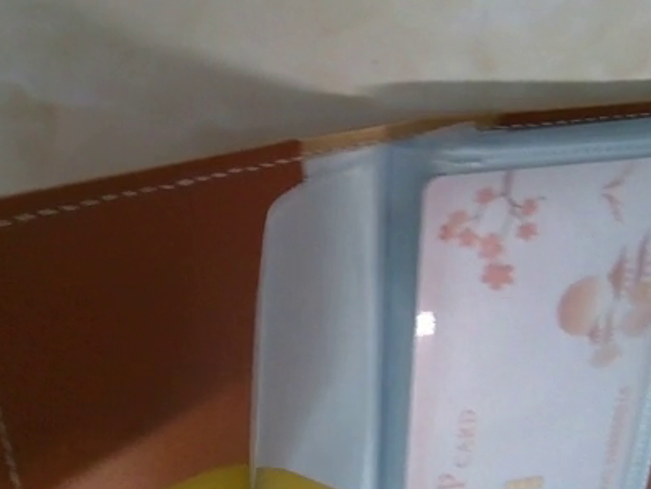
Is distance camera to the spot at pixel column 222, row 404 smaller than 2.2 inches?
Answer: No
Give me the depth of the spot at pixel column 74, row 268. Report lengths in inches. Digits only.
Answer: 4.4
the depth at the spot at pixel column 491, row 105, in inches? Digits only.
Answer: 5.1
I'd like to know which is nearer the camera: the spot at pixel column 443, row 242 or the spot at pixel column 553, row 432.
Answer: spot at pixel column 443, row 242
Say the depth of the spot at pixel column 2, row 215. Report lengths in inches. Digits only.
Answer: 4.2
